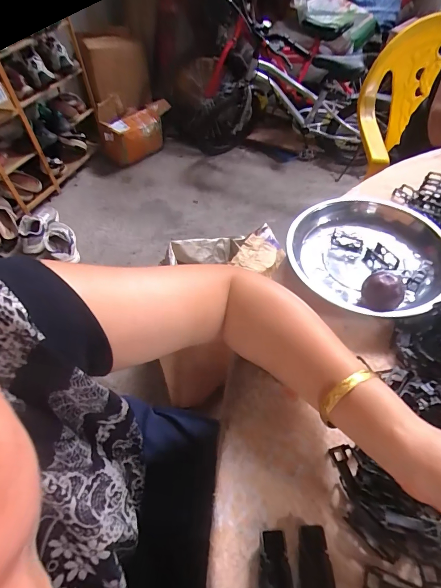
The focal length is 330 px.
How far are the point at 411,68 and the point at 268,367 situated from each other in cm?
131.8

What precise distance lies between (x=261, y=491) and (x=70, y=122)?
5.448 ft

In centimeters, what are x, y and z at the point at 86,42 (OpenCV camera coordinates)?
(-50.2, -94.3, 124.7)

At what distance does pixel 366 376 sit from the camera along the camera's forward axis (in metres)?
0.248

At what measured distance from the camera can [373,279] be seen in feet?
1.167

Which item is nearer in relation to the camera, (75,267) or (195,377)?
(75,267)

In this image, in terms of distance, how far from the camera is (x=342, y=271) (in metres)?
0.420

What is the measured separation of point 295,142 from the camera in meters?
1.851

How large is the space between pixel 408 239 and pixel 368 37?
236.2 centimetres

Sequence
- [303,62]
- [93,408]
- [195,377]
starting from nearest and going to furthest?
[93,408]
[195,377]
[303,62]

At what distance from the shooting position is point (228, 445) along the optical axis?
0.300 meters

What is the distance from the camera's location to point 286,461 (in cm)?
29.1

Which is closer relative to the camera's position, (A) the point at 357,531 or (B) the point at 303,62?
(A) the point at 357,531

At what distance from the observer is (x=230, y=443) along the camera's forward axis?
302mm

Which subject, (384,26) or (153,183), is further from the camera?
(384,26)

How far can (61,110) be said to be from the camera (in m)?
1.439

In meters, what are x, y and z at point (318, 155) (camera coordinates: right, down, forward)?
(0.545, -0.772, 1.863)

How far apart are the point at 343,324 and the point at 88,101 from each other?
154.7 cm

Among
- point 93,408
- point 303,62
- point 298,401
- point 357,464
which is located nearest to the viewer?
point 93,408

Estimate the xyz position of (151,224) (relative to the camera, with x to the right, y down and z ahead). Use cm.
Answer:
(-32.4, -32.8, 157.4)

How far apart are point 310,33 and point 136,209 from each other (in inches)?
45.13

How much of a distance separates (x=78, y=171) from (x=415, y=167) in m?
1.541

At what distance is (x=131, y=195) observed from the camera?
5.229 ft
